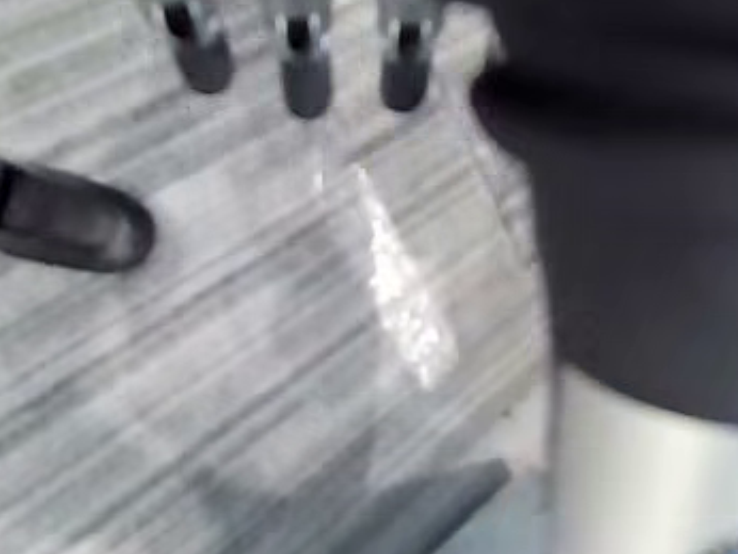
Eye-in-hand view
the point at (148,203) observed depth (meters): 0.501
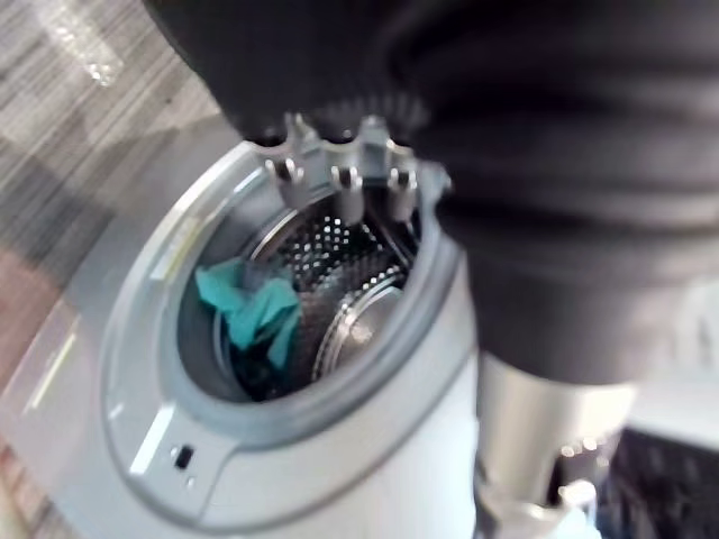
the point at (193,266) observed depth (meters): 0.405
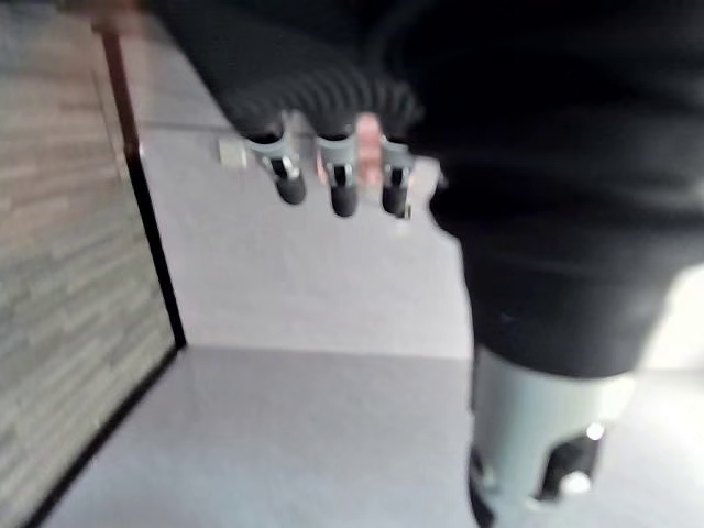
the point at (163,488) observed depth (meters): 0.919
